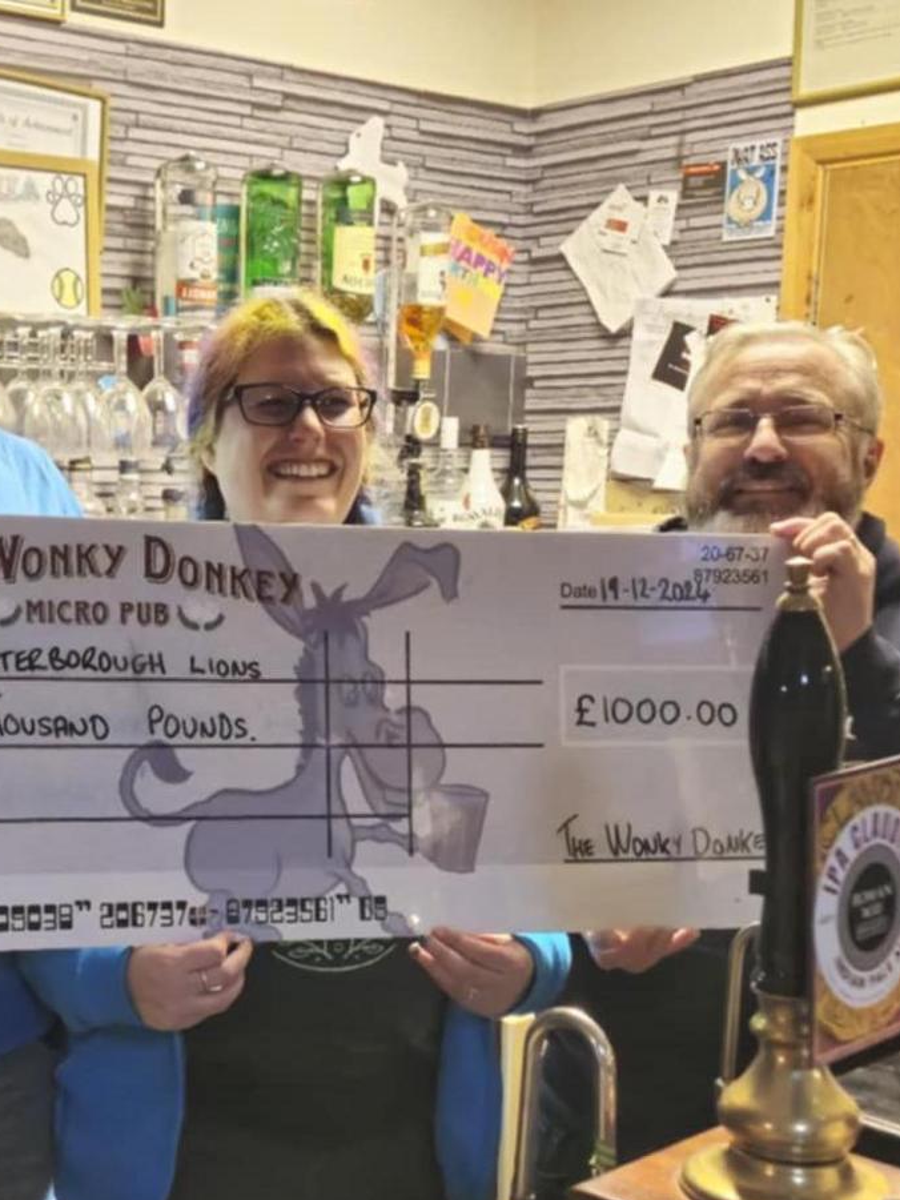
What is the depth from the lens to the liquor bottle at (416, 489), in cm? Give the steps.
Edge pixels: (405, 460), (422, 528)
True span across the view: about 15.3 cm
Span in the image = sqrt((422 - 405)^2 + (528 - 460)^2) = 70 px
Focal length: about 1560 px
Depth = focal length * true span / span in the image = 1560 * 15.3 / 70 = 341.0 cm
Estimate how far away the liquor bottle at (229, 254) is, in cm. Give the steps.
Edge pixels: (227, 196), (229, 309)
True span across the view: about 24.8 cm
Span in the image = sqrt((229 - 227)^2 + (309 - 196)^2) = 113 px
Depth = focal length * true span / span in the image = 1560 * 24.8 / 113 = 342.4 cm
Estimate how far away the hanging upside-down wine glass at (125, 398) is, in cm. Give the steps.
Edge pixels: (122, 334), (133, 463)
True span across the view: about 24.1 cm
Span in the image = sqrt((133 - 122)^2 + (463 - 334)^2) = 129 px
Depth = focal length * true span / span in the image = 1560 * 24.1 / 129 = 291.4 cm
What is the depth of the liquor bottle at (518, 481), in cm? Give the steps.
Edge pixels: (518, 427), (523, 528)
True span across the view: about 23.9 cm
Span in the image = sqrt((523 - 518)^2 + (528 - 427)^2) = 101 px
Depth = focal length * true span / span in the image = 1560 * 23.9 / 101 = 369.1 cm
